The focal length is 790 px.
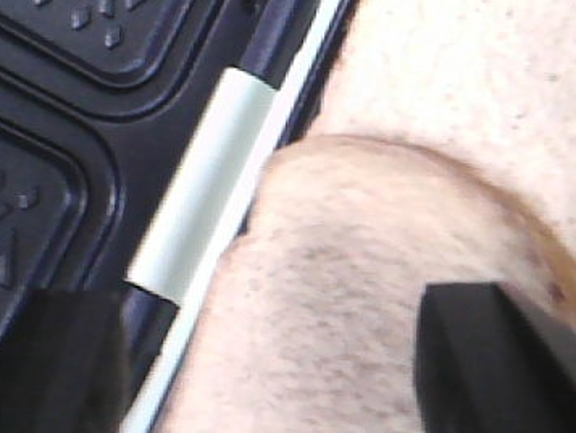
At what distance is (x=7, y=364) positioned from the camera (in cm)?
9.3

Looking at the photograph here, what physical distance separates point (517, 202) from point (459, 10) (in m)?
0.060

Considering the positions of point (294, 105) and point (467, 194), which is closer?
point (467, 194)

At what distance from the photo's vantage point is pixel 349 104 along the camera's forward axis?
0.708ft

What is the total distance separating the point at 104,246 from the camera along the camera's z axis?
244mm

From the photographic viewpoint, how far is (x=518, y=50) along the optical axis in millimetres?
185

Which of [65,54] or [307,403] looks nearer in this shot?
[307,403]

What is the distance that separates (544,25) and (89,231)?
14.2cm

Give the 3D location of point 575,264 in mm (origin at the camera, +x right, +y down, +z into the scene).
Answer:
(55, 9, 158)

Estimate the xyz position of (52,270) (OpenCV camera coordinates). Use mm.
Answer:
(-70, 16, 237)

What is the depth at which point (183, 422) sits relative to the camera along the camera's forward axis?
0.680 ft

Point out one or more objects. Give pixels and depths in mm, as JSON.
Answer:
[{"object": "bread", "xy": [268, 407], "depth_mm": 190}]

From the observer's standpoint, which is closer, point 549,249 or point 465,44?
point 549,249

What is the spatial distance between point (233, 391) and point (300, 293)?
3.0cm

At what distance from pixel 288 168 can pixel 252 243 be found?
2.1cm

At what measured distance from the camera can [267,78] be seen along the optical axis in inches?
10.32

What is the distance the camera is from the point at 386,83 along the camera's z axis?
0.210 meters

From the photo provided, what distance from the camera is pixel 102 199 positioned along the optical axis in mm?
243
